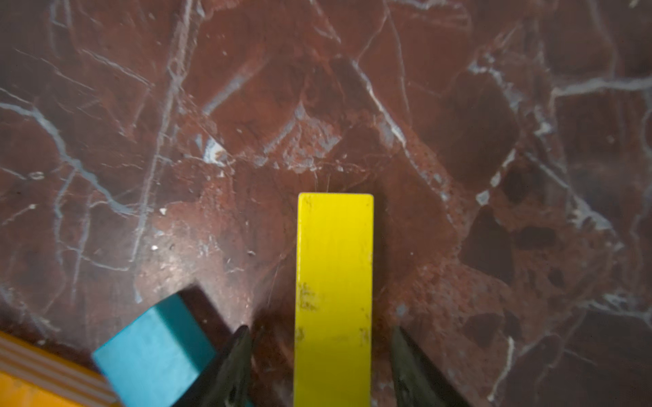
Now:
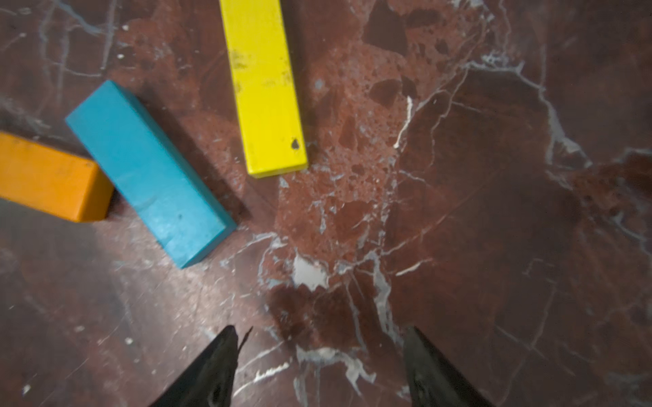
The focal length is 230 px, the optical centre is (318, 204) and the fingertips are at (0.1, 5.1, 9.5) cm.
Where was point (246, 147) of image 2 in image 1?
out of view
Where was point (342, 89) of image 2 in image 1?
[429, 320]
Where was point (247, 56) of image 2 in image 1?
[319, 296]
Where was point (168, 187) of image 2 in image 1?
out of view
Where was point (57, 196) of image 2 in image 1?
out of view
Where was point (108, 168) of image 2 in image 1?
out of view
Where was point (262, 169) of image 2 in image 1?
out of view
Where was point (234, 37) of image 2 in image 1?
[307, 266]
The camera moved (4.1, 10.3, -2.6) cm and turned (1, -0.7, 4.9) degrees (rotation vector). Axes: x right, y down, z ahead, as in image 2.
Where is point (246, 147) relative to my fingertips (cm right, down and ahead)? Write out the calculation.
In image 1: out of view, so can't triangulate
Estimated depth ≈ 11.1 cm
Right of the camera ≈ -3.5 cm
Down from the camera ≈ -2.6 cm
From the fingertips = (right, down, depth) - fingertips = (-3.5, -2.6, 11.1) - (0.1, 5.1, 9.5) = (-3.6, -7.7, 1.6) cm
Between the fingers? no
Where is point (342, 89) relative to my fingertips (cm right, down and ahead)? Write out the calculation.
In image 1: (429, 320)
Lens distortion: small
Without the rotation = (429, 320) rotated by (-1, 0.7, -4.9) degrees = (443, 316)
Shift in y = 316 - 89 = 227 px
Pixels from centre = 316 - 204 = 112 px
Depth = (focal length * move down - pixels from centre * move ahead) / shift = (230 * 10.3 - 112 * (-2.6)) / 227 = (2369 - (-291.2)) / 227 = 2660.2 / 227 = 11.7 cm
Right of the camera ≈ 1.2 cm
Down from the camera ≈ -5.5 cm
From the fingertips = (right, down, depth) - fingertips = (1.2, -5.5, 11.7) - (0.1, 5.1, 9.5) = (1.1, -10.6, 2.2) cm
Between the fingers? no
